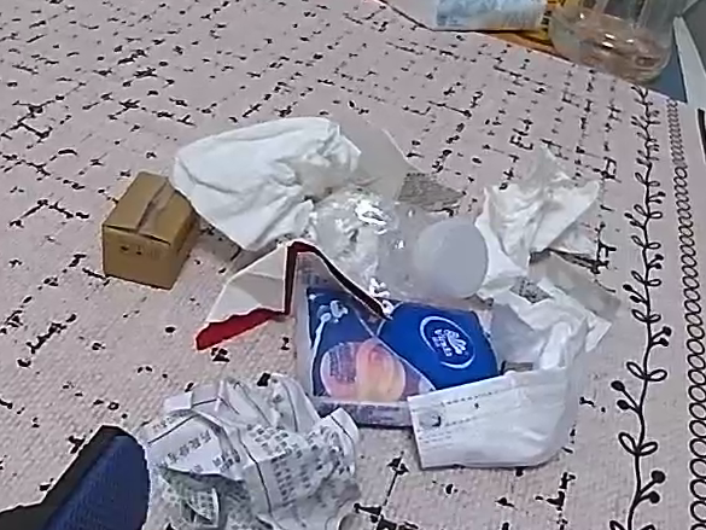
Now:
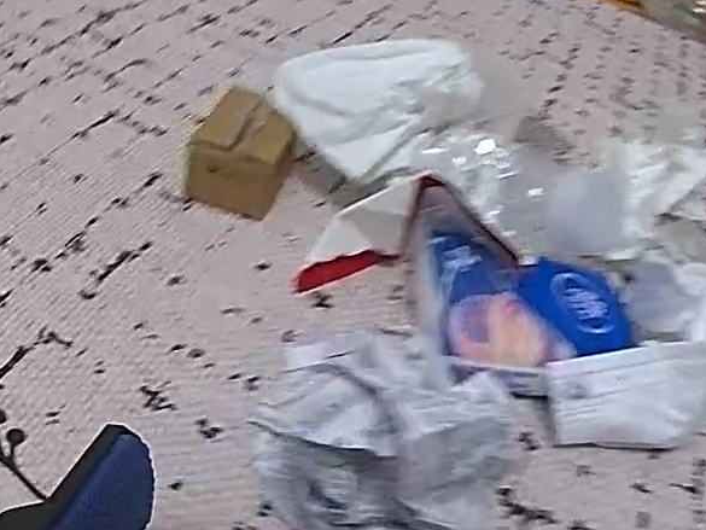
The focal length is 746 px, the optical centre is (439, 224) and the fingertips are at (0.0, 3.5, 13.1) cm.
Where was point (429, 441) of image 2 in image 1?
[264, 467]
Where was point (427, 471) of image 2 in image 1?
[268, 491]
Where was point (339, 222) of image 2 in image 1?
[230, 287]
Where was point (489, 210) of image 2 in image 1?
[366, 266]
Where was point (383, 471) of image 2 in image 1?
[240, 493]
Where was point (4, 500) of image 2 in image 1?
out of view
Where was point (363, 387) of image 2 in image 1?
[212, 425]
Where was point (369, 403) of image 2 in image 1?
[219, 438]
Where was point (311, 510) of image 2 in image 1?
[192, 527]
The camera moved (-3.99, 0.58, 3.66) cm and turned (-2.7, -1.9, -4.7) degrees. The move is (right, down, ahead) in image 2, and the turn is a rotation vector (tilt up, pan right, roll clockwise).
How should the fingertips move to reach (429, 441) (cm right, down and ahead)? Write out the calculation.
Match in image 1: (264, 467)
Lens distortion: too large to triangulate
Depth ≈ 14.5 cm
Right of the camera = (x − centre x) × depth / focal length = (429 − 439) × 14.5 / 746 = -0.2 cm
Down from the camera = (y − centre y) × depth / focal length = (441 − 224) × 14.5 / 746 = 4.2 cm
Offset = (right, down, depth) − fingertips = (-0.2, 4.2, 14.5) − (0.0, 3.5, 13.1) = (-0.2, 0.7, 1.4) cm
Between the fingers? maybe
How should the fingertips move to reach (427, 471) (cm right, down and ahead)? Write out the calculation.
Match in image 1: (268, 491)
Lens distortion: too large to triangulate
Depth ≈ 14.8 cm
Right of the camera ≈ -0.2 cm
Down from the camera ≈ 5.1 cm
Offset = (right, down, depth) − fingertips = (-0.2, 5.1, 14.8) − (0.0, 3.5, 13.1) = (-0.2, 1.6, 1.7) cm
Between the fingers? no
